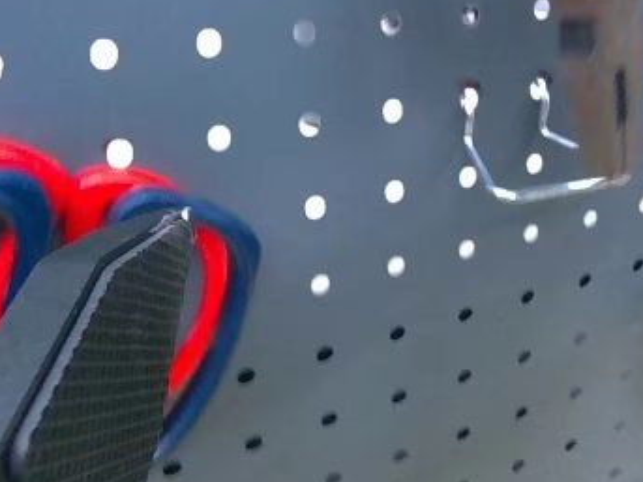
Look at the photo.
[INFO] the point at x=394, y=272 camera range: 22.6 cm
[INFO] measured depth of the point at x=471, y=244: 23.3 cm
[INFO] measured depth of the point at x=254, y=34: 18.2 cm
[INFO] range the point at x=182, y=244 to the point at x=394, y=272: 13.4 cm
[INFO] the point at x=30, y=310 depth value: 7.7 cm
